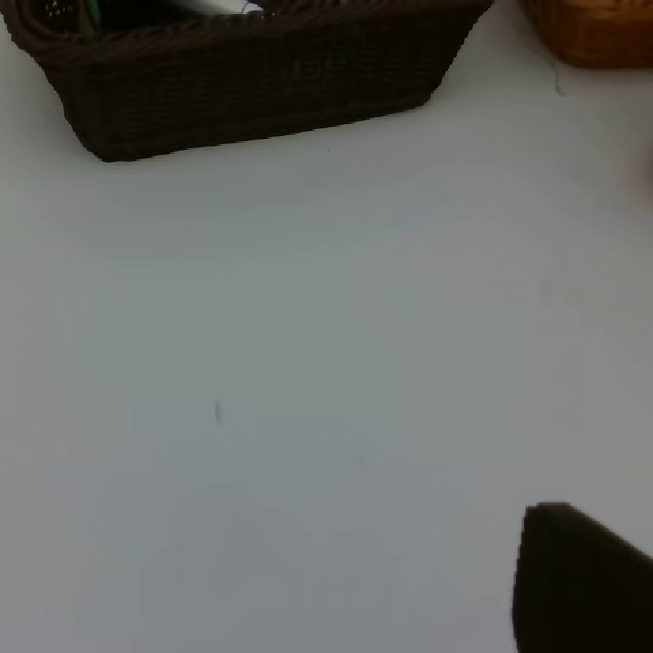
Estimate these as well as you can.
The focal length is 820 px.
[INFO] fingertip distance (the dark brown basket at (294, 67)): 41.1 cm
